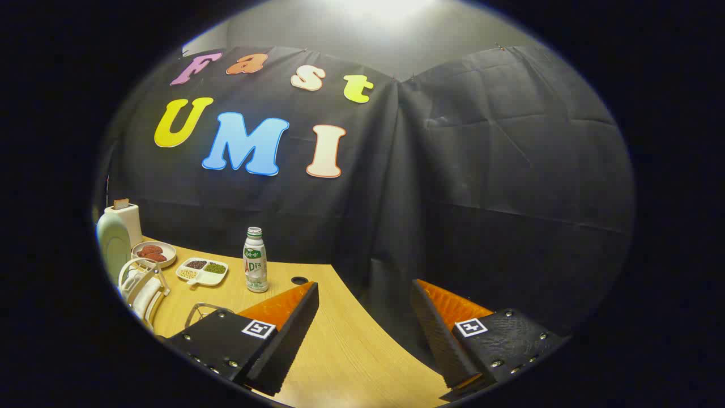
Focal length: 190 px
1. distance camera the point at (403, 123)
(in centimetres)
about 92.9 cm
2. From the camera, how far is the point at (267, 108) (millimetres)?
about 648 mm
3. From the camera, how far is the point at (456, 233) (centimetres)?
about 62.1 cm
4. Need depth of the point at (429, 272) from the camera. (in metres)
about 0.688 m
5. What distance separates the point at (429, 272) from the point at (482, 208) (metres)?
about 0.358 m
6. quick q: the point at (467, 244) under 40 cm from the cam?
no
